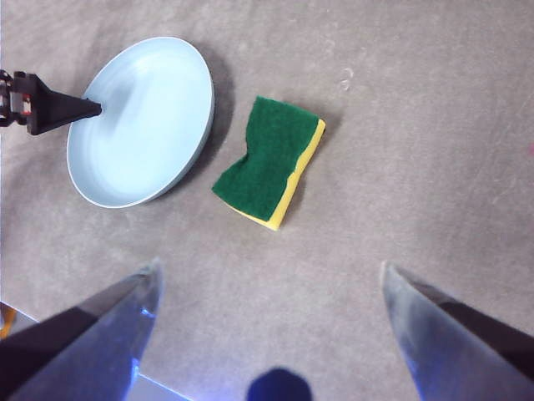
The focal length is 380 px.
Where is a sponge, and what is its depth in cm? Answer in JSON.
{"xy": [256, 187], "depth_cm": 31.2}
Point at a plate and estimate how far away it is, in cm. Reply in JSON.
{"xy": [130, 152], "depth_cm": 43.0}
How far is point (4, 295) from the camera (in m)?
0.463
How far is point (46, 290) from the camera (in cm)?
43.4
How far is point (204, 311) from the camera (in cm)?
34.2
